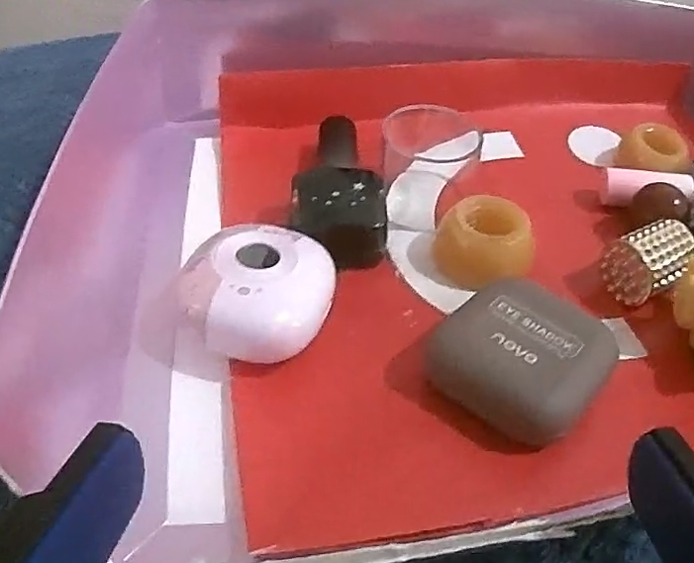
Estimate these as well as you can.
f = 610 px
the studded gold cylinder depth estimate ... 19 centimeters.
point <157, 559> z-depth ... 14 centimeters.
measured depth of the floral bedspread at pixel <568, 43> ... No floral bedspread visible.
grey eye-shadow case in frame ... Yes.
can see the black bottle ... Yes.
